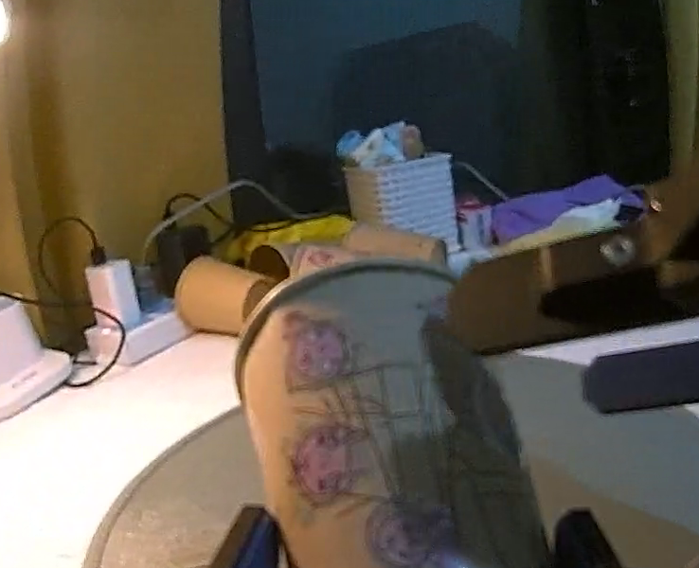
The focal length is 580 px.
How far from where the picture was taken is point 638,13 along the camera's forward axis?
1014mm

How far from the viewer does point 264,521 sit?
10.7 cm

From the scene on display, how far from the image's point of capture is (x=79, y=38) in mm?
465

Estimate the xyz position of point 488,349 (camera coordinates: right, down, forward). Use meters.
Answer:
(0.026, 0.012, 0.105)

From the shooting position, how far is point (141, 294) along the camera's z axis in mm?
534

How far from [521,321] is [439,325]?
0.074 feet

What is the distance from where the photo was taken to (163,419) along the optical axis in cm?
36.8

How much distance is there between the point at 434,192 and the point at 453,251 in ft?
0.237

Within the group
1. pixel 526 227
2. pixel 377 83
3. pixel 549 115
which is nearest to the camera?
pixel 526 227

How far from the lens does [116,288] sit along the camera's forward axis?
0.488 meters

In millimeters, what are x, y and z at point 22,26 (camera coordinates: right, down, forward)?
(-303, -247, 437)

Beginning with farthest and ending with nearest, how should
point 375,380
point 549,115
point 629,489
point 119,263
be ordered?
point 549,115, point 119,263, point 629,489, point 375,380

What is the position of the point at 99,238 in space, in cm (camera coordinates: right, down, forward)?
(-23.8, -5.0, 52.0)

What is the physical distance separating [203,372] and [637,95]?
104.1cm

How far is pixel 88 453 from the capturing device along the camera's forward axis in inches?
13.08

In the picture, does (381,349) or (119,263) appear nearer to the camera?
(381,349)

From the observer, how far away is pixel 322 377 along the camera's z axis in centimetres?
11.4

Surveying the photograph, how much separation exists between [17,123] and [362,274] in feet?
1.538

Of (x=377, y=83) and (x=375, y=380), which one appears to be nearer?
(x=375, y=380)

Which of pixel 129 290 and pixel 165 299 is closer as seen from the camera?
pixel 129 290

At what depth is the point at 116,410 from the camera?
1.279 ft

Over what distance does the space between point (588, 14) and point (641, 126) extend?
26.1 centimetres

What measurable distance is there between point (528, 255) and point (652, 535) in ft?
0.524
